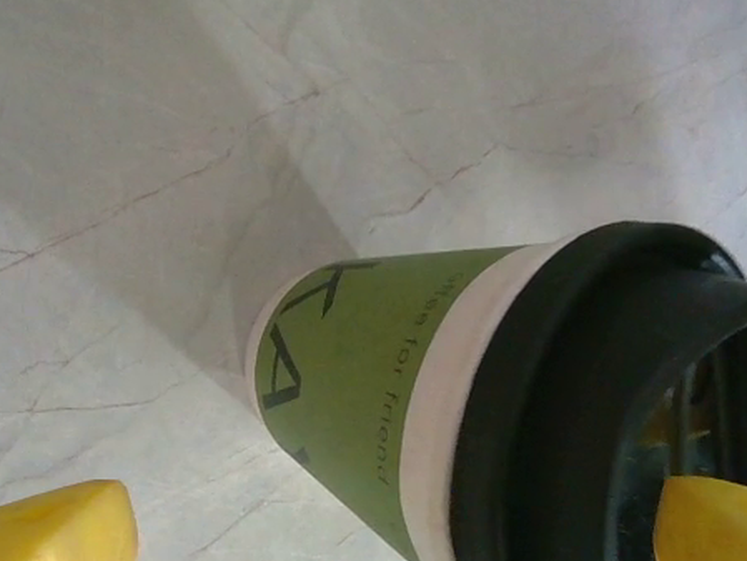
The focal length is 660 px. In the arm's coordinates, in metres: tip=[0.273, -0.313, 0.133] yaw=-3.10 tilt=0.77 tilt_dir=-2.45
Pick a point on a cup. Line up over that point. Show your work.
Cup: pixel (398, 400)
Spot straight below the gripper: (145, 389)
Gap right in the image ≈ 0.019 m
Gap up in the image ≈ 0.009 m
Image right, in the arm's axes = (cos(yaw), sin(yaw)) = (cos(-3.10), sin(-3.10)) = (-0.999, -0.042)
Image up, in the arm's axes = (-sin(yaw), cos(yaw)) = (0.042, -0.999)
Move = gap right * image right + gap up * image up = 0.019 * (-0.999, -0.042) + 0.009 * (0.042, -0.999) = (-0.019, -0.010) m
New position = tip + move = (0.273, -0.313) + (-0.019, -0.010) = (0.254, -0.323) m
Length of the move = sqrt((-0.019)^2 + (-0.010)^2) = 0.021 m
Lined up already (within 0.02 m)? 0.021 >= 0.02, so no
